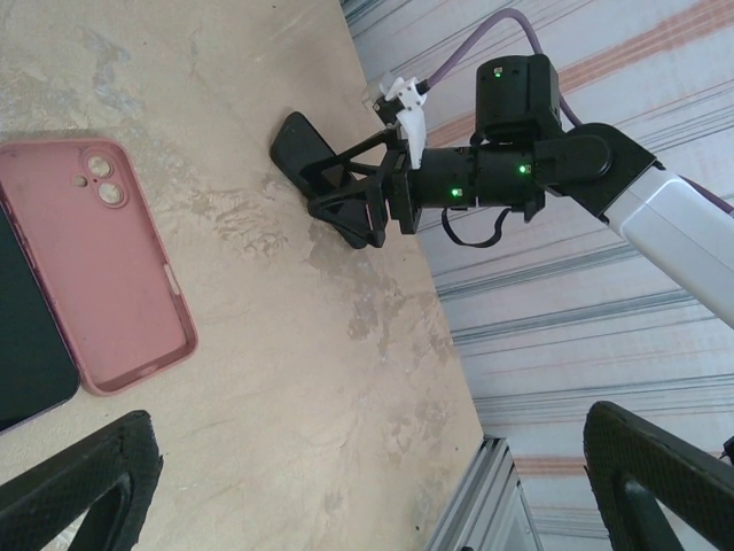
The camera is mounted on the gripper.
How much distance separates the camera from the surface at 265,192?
It's 0.40 m away.
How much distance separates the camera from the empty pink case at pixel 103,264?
It's 0.27 m away.
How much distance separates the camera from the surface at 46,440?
It's 0.23 m away.
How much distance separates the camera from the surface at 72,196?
It's 0.27 m away.
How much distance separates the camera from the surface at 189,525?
It's 0.28 m away.
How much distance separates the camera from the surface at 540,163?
It's 0.36 m away.
